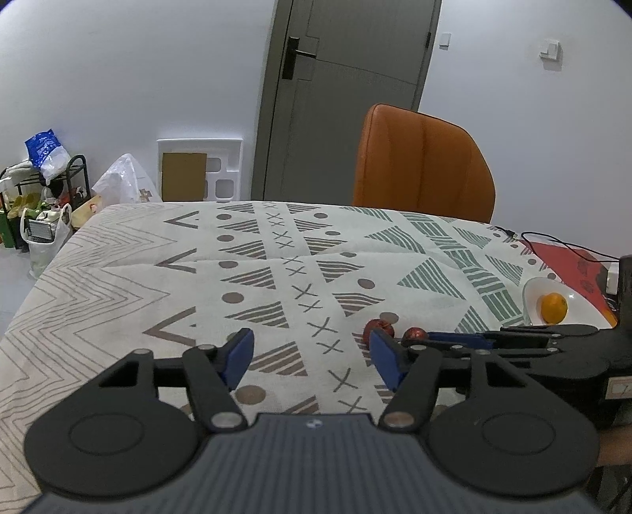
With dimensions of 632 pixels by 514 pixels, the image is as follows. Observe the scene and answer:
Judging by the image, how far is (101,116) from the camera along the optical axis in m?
1.121

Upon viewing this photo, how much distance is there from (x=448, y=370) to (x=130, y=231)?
33.7cm

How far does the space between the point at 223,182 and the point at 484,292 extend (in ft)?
4.824

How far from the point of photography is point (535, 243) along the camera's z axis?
1.675ft

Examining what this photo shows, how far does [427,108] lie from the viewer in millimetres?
1420

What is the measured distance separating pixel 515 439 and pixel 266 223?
0.334 metres

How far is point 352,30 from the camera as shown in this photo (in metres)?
1.174

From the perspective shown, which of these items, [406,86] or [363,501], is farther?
[406,86]

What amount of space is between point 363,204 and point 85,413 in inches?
23.10

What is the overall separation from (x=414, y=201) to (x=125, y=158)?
4.372 ft

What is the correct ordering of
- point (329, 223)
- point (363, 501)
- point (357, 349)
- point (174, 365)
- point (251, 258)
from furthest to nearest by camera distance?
point (329, 223)
point (251, 258)
point (357, 349)
point (174, 365)
point (363, 501)

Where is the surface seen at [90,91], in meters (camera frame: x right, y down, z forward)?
(-1.189, -0.921, 1.014)

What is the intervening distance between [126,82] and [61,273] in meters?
1.459

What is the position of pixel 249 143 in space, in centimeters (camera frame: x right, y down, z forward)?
(-34.3, -64.1, 145.3)

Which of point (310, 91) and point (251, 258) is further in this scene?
point (310, 91)

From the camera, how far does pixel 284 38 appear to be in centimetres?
114.6

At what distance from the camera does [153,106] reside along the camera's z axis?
1.197 meters

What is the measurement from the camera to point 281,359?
0.637 feet

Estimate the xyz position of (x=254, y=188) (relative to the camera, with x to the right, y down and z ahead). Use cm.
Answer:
(-33.1, -42.9, 160.1)

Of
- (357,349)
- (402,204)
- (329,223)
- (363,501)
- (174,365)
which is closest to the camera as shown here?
(363,501)

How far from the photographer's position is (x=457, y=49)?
108.5 centimetres

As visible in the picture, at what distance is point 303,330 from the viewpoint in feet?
0.726
